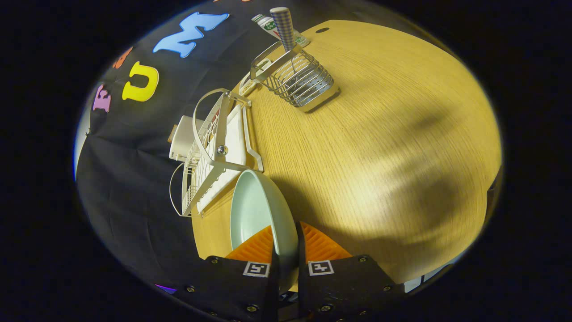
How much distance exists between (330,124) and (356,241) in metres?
0.163

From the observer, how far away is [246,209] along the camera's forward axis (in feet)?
0.729

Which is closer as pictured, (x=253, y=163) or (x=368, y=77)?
(x=368, y=77)

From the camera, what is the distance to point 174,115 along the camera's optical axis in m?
0.603

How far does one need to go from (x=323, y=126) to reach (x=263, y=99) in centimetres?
20.2

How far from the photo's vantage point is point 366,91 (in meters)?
0.147

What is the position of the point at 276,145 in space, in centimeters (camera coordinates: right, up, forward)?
(-2.1, 4.0, 23.8)

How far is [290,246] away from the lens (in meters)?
0.093

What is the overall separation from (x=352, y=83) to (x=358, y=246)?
0.236 m

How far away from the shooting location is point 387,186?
0.119 meters

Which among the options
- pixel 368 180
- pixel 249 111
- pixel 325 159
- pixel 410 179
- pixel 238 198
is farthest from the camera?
pixel 249 111

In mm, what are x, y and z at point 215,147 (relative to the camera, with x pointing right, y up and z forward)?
(-102, 30, 181)

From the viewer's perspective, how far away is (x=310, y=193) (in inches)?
6.98

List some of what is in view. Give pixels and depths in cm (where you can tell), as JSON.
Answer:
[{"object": "white dish rack", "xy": [214, 152], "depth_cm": 17.7}, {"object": "checked-handled spoon", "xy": [283, 27]}, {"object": "wooden table", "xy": [380, 134], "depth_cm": 13.2}, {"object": "pale plate", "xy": [252, 210], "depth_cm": 21.2}]

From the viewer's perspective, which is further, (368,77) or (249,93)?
(249,93)

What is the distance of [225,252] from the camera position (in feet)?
0.956

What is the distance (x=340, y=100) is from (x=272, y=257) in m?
0.210

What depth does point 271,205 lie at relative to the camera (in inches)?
4.48
